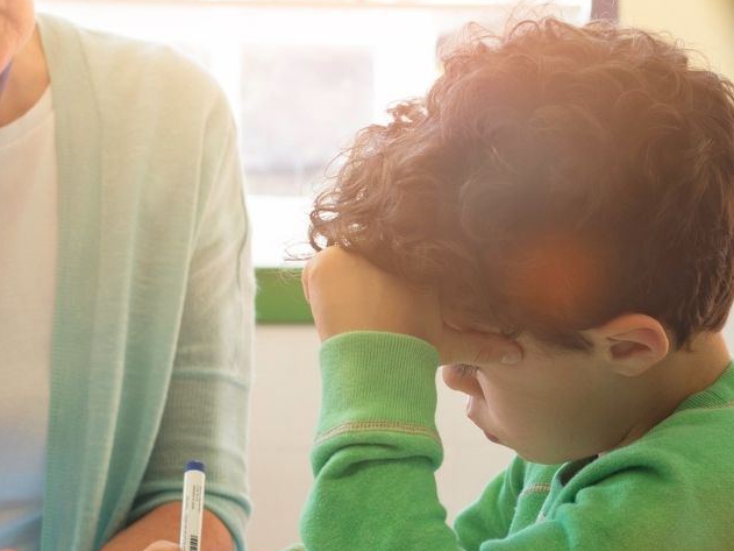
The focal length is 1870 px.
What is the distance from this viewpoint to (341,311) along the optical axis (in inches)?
43.8

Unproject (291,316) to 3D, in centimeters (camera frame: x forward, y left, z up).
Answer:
(295, 12, -6)

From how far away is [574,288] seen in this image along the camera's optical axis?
110cm

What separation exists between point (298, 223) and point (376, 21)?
0.38 meters

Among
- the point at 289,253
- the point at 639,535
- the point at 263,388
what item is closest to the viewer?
the point at 639,535

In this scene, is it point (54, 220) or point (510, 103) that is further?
point (54, 220)

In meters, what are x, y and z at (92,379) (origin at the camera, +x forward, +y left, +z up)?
(1.67, 0.24, -0.09)

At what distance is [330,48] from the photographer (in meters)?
3.27

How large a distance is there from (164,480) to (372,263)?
2.07 feet

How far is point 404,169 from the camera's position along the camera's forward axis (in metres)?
1.14

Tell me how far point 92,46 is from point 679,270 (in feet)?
2.79

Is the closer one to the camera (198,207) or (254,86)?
(198,207)

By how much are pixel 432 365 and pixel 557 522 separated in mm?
123

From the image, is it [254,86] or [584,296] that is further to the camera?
[254,86]

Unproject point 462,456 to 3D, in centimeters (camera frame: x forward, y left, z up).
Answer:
(292, -15, -28)

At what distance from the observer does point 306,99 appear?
327 centimetres

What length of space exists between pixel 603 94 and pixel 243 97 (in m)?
2.18

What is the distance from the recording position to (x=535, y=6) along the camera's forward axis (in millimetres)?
1384

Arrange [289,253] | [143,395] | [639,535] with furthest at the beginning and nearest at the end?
[143,395] → [289,253] → [639,535]

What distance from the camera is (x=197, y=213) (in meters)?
1.75

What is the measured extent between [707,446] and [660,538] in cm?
8

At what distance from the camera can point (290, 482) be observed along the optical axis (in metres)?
2.89

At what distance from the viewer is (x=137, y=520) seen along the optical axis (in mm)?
1676
